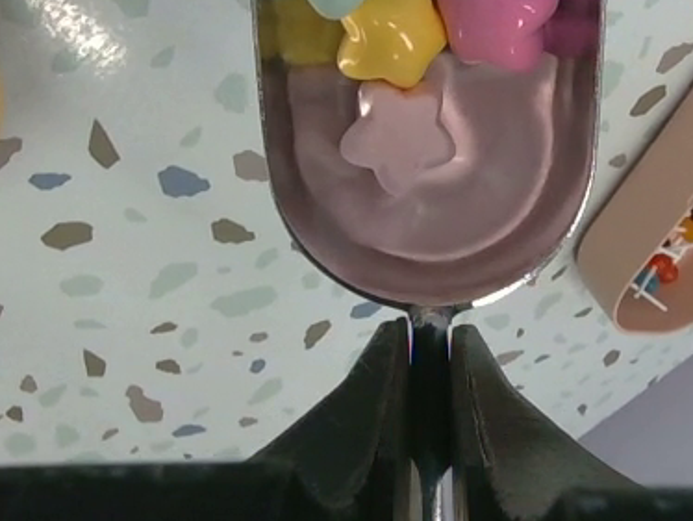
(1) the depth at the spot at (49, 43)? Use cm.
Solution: 21.5 centimetres
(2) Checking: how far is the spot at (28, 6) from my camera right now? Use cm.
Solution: 20.7 centimetres
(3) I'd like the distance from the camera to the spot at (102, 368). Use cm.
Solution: 31.3 centimetres
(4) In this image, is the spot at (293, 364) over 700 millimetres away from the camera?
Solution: No
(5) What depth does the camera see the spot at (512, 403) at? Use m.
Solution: 0.095 metres
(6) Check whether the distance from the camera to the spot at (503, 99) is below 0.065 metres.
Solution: No
